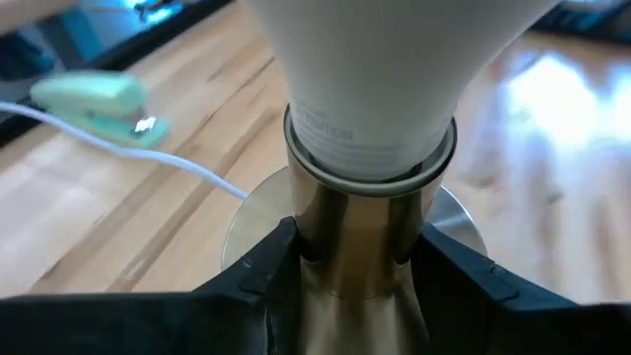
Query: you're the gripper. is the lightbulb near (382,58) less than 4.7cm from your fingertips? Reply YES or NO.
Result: NO.
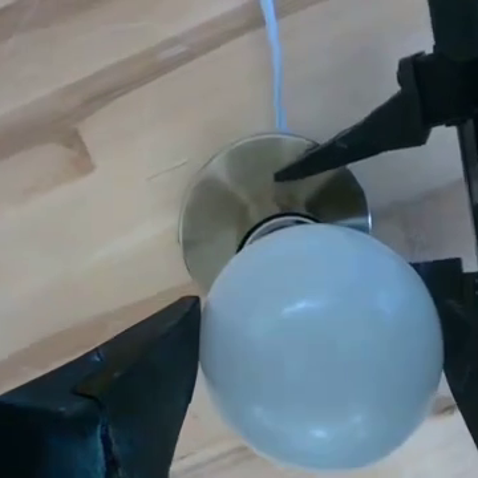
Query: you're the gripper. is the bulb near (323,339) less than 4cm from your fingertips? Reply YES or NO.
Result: YES.
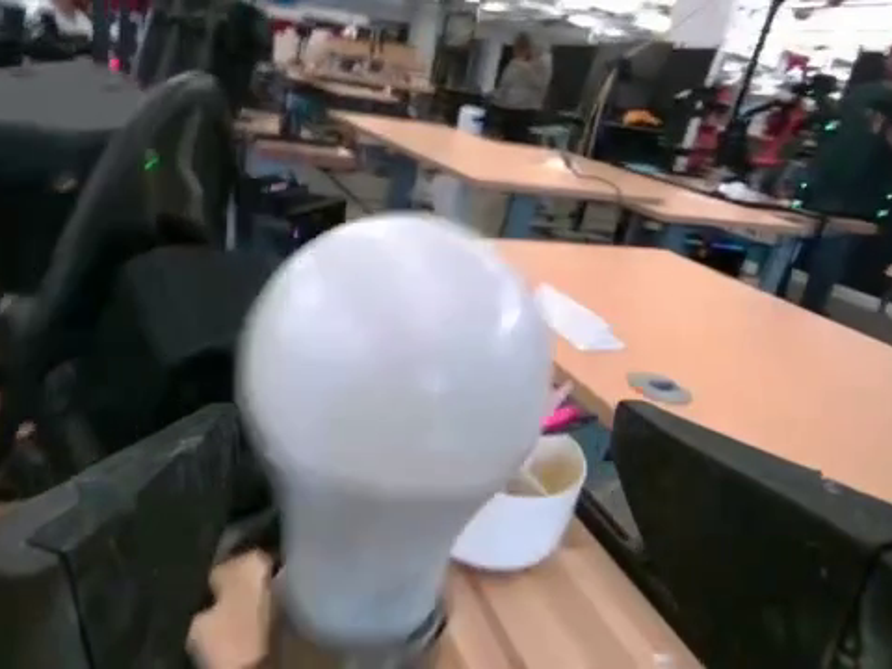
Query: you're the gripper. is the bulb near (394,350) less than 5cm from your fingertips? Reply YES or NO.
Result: YES.
